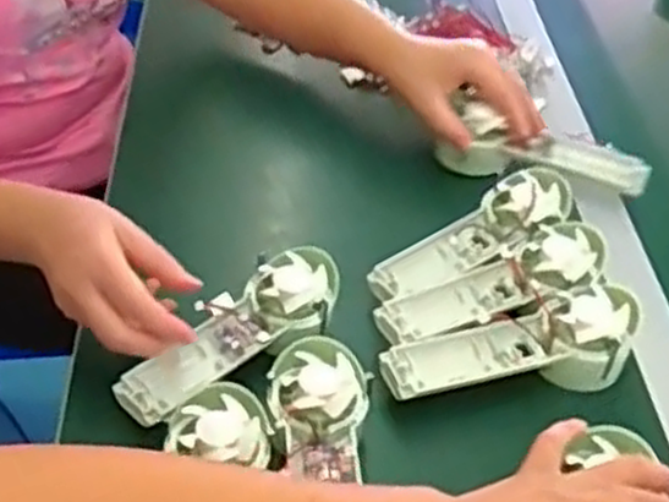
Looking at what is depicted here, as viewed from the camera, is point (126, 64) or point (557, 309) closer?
point (557, 309)

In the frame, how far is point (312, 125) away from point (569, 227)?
37.6cm

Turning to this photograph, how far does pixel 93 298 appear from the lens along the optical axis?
2.004 ft

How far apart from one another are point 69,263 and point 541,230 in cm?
34.2

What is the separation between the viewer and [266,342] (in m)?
0.644

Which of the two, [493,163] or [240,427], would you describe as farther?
[493,163]

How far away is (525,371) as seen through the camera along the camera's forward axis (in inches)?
25.47

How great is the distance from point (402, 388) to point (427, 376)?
1.8 cm

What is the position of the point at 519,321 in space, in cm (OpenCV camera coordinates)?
(12.6, 5.0, 67.7)

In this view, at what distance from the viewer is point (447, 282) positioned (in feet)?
2.351

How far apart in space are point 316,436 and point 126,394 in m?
0.126

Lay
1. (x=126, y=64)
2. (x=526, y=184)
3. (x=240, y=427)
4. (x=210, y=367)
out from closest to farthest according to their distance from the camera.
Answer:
1. (x=240, y=427)
2. (x=210, y=367)
3. (x=526, y=184)
4. (x=126, y=64)

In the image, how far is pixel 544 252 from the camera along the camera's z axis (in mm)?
709

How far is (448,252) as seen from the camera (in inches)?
29.02

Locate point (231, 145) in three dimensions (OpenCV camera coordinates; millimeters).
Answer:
(-113, -115, 1053)

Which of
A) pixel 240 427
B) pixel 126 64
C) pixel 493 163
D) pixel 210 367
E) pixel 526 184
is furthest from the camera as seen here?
pixel 126 64

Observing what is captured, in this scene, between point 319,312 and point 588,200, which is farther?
point 588,200

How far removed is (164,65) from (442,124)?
353 mm

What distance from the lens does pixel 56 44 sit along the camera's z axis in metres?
0.911

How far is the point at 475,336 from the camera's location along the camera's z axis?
66.2 cm

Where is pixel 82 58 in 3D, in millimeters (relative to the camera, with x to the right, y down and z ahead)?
(-249, -190, 942)

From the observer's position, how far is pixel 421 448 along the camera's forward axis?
655 mm

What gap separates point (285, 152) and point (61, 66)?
25.2 centimetres
